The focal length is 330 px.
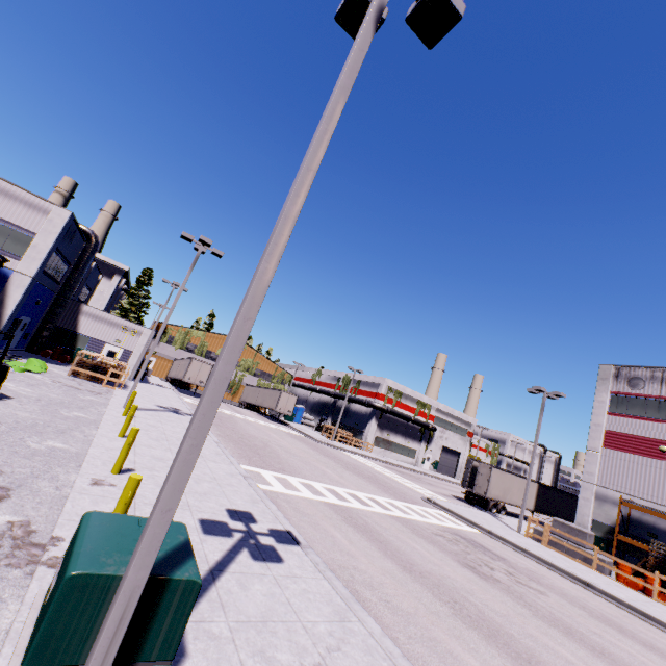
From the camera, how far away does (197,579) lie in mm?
3695

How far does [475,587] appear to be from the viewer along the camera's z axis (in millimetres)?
10375

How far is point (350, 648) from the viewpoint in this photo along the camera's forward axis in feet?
16.9

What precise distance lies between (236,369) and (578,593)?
5039 centimetres

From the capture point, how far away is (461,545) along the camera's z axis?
48.6 feet

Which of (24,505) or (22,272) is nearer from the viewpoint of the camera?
(24,505)

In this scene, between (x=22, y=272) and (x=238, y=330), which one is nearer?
(x=238, y=330)

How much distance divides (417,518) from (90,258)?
3198 cm

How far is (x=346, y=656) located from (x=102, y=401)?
59.0 feet

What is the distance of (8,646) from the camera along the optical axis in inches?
133

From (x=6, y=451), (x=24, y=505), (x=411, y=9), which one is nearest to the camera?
(x=411, y=9)

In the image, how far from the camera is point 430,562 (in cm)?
1120

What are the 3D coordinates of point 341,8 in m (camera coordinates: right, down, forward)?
(0.15, -5.53, 5.68)

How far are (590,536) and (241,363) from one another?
48.7 metres

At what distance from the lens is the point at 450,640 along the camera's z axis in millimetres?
6891

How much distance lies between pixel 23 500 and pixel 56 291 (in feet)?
94.9

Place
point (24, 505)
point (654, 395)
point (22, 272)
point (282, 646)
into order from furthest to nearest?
1. point (654, 395)
2. point (22, 272)
3. point (24, 505)
4. point (282, 646)

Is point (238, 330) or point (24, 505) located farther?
point (24, 505)

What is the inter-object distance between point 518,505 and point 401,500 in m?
17.6

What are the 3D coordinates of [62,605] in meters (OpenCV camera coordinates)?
(-2.51, 2.53, 3.10)

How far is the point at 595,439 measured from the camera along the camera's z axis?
2738cm

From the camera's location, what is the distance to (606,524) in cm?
2505

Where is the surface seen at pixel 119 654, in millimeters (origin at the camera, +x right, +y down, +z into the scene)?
(-2125, 3190, 3309)
